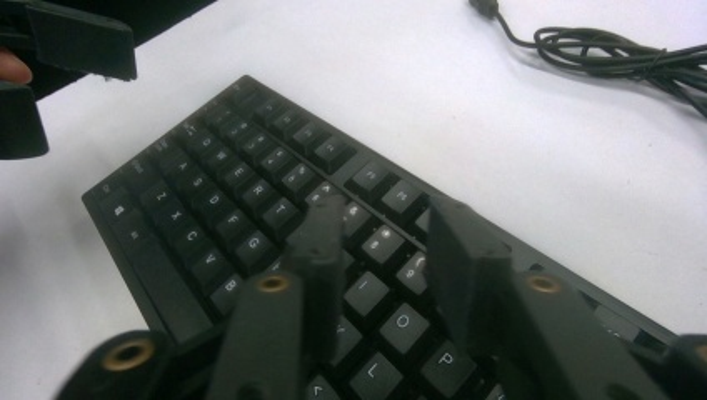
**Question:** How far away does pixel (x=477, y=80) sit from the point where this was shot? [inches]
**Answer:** 8.9 inches

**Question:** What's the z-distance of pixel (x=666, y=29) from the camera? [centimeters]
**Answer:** 21.7 centimeters

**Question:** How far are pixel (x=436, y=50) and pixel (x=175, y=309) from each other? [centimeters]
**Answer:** 22.3 centimeters

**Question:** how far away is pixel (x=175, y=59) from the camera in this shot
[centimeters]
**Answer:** 31.7 centimeters

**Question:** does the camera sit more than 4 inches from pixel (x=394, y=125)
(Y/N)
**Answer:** Y

